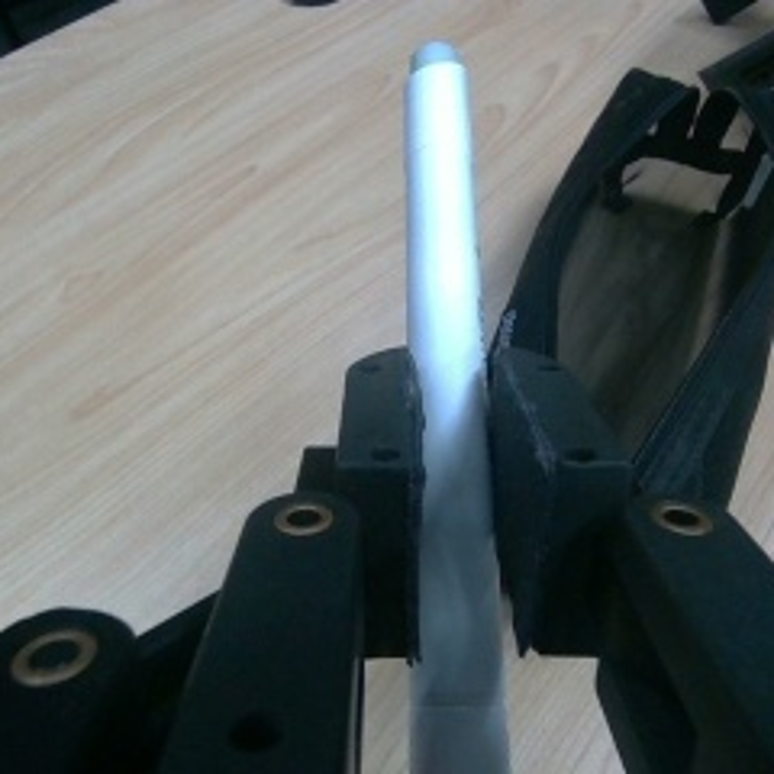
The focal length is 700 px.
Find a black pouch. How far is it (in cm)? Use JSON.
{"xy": [630, 346], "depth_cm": 27.4}
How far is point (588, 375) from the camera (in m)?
0.267
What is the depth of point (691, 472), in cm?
17.2
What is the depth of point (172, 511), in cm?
24.4
